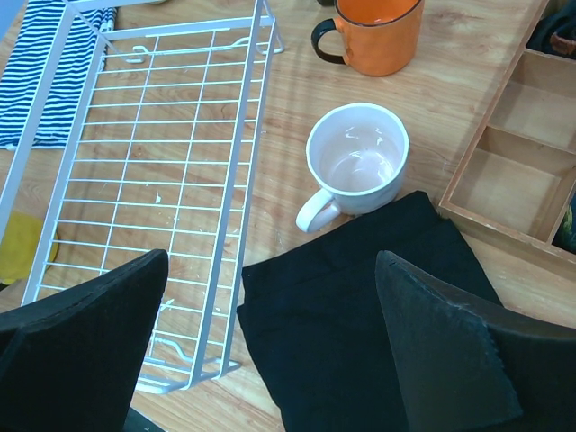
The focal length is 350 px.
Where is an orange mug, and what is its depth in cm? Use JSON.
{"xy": [379, 29], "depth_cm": 33.7}
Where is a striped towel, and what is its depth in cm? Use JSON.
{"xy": [22, 71], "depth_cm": 58.2}
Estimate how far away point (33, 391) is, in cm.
7.2
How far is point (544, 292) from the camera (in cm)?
31.0
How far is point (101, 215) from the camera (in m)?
0.47
